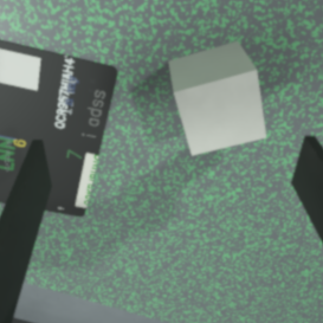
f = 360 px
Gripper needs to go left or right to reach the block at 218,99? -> It's right for the block at 218,99.
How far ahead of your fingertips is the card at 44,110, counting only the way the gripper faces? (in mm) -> 36 mm ahead.
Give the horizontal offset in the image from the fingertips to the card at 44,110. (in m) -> 0.051 m left or so.
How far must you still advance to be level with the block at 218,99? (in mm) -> Something like 10 mm.
